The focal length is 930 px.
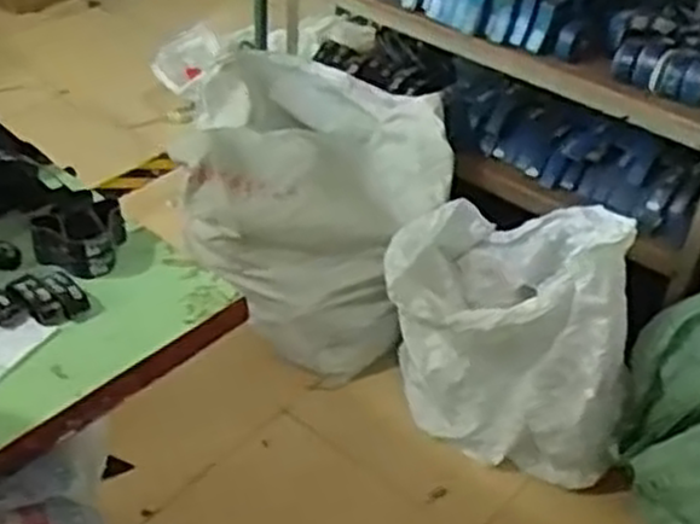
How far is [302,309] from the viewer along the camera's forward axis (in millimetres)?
2067

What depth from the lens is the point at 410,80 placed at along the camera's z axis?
2.251 meters

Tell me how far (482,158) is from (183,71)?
100.9 centimetres

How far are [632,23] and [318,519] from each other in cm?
114.4

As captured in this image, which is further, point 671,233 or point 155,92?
point 155,92

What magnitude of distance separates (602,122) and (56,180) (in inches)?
45.49

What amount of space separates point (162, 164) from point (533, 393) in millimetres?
1256

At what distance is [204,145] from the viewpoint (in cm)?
207.2

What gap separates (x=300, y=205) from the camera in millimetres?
1944

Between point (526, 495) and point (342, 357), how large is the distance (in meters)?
0.514

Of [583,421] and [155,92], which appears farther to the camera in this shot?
[155,92]

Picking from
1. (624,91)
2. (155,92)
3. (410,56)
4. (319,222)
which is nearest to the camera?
(624,91)

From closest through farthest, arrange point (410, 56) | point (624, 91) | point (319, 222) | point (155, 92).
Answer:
point (624, 91) < point (319, 222) < point (410, 56) < point (155, 92)

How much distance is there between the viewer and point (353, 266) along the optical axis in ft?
6.549

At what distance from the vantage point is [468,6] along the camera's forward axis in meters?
1.830

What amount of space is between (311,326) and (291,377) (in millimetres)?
124

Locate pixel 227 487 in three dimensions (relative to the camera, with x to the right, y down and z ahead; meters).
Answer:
(-0.245, 0.452, 1.851)

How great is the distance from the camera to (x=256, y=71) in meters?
2.183

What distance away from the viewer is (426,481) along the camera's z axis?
188.8cm

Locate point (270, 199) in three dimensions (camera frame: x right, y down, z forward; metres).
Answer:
(-0.167, -0.130, 1.937)

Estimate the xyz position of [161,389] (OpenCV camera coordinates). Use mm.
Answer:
(-398, 269, 1946)

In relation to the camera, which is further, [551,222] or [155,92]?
[155,92]

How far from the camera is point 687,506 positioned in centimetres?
163.6
